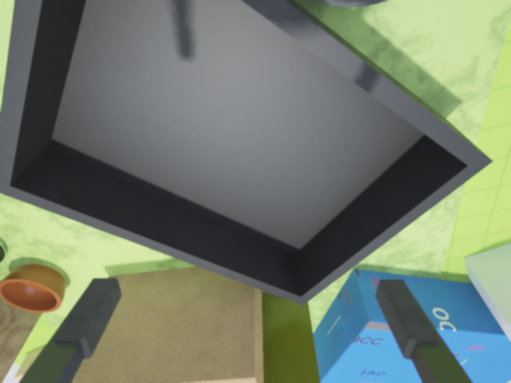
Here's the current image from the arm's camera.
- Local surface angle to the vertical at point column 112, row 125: 90 degrees
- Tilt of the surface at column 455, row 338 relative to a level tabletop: 0 degrees
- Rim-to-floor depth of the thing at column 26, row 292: 1.8 centimeters
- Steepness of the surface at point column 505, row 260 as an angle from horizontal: 90 degrees
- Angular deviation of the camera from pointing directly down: 38 degrees
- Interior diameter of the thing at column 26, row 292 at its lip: 4.7 centimeters
